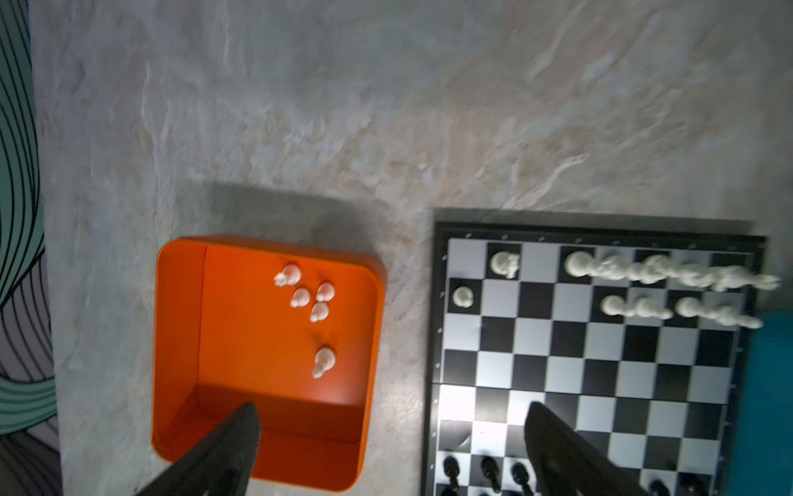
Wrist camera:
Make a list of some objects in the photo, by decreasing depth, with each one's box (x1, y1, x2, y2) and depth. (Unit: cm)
1. orange plastic bin: [152, 236, 386, 491]; 28.6 cm
2. white chess piece: [290, 288, 311, 308]; 27.0 cm
3. white chess piece: [309, 302, 329, 323]; 26.8 cm
4. white chess piece: [312, 347, 336, 379]; 26.8 cm
5. white chess piece: [316, 282, 335, 302]; 26.7 cm
6. black chess piece: [442, 456, 460, 496]; 26.5 cm
7. white chess piece: [274, 264, 302, 287]; 26.4 cm
8. black chess piece: [481, 457, 501, 493]; 26.3 cm
9. black chess piece: [511, 463, 534, 496]; 26.1 cm
10. black and white chessboard: [422, 223, 765, 496]; 25.5 cm
11. white chess piece: [452, 286, 474, 308]; 24.6 cm
12. white chess piece: [601, 295, 635, 317]; 24.1 cm
13. white chess piece: [634, 298, 673, 320]; 24.0 cm
14. white chess piece: [564, 251, 594, 277]; 23.9 cm
15. white chess piece: [489, 251, 520, 279]; 23.6 cm
16. white chess piece: [627, 255, 675, 284]; 23.3 cm

